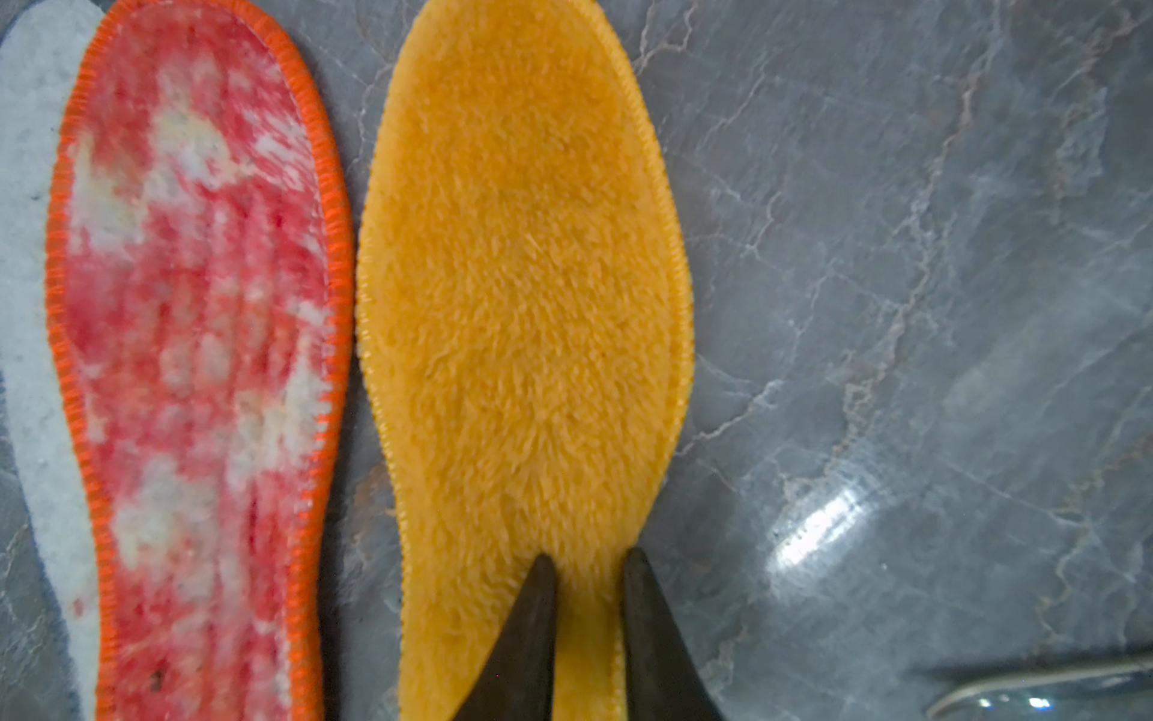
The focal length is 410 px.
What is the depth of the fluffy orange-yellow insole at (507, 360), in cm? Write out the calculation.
Actual size ≈ 7.9 cm
Edges: (361, 360), (691, 360)
Size in pixels = 691 - 361 = 330 px
Depth = focal length · actual size / size in pixels = 410 · 7.9 / 330 = 9.8 cm
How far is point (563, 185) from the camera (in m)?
0.09
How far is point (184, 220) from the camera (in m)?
0.11
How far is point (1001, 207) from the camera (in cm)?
8.1
